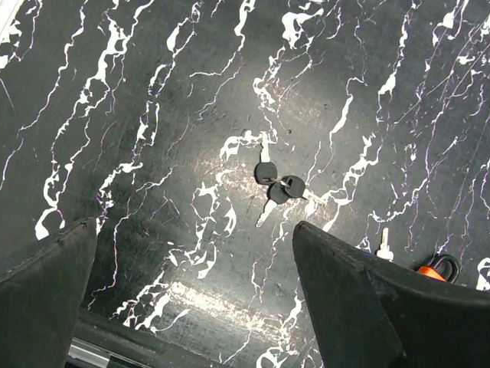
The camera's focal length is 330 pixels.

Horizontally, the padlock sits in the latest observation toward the right.
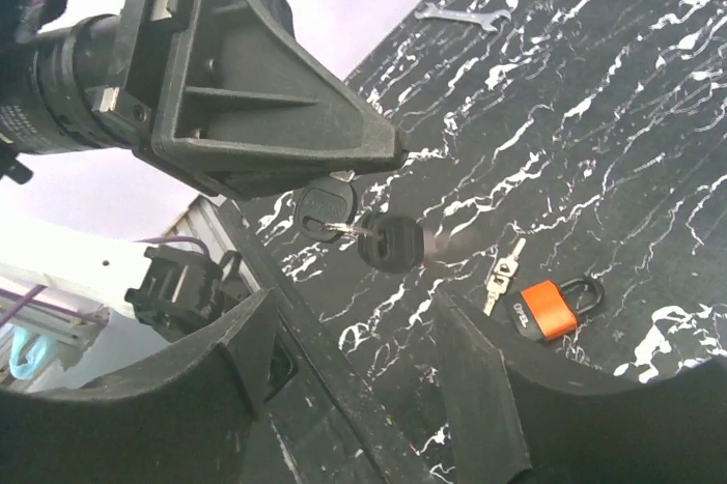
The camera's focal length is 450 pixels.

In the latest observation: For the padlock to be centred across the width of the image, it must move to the left.
